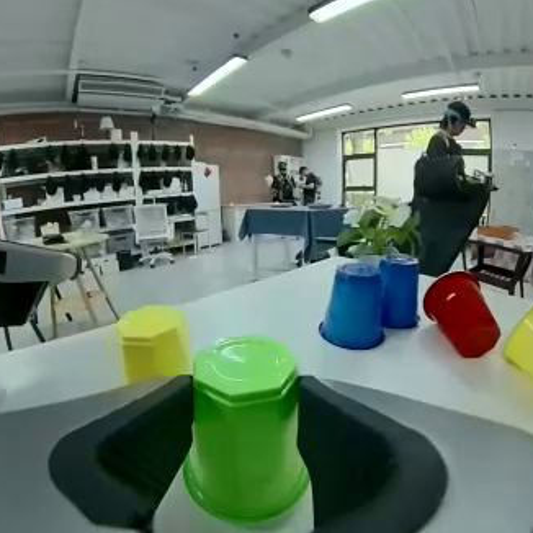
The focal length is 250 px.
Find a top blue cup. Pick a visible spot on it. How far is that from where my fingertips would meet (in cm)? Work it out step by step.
Where the fingertips would meet: at (227, 374), depth: about 10.7 cm
Top blue cup: at (352, 314), depth: about 23.1 cm
Forward = object depth - fingertip depth = 23.1 - 10.7 = 12.4 cm
Right of the fingertips: about 11.6 cm
Down from the fingertips: about 0.4 cm
Distance = sqrt(forward^2 + right^2 + down^2) = sqrt(12.4^2 + 11.6^2 + 0.4^2) = 17.0 cm
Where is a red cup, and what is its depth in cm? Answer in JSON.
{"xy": [455, 300], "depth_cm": 21.5}
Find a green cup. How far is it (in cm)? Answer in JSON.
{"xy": [244, 466], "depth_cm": 8.5}
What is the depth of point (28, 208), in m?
2.813
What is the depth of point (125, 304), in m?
2.223
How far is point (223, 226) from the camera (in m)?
4.852
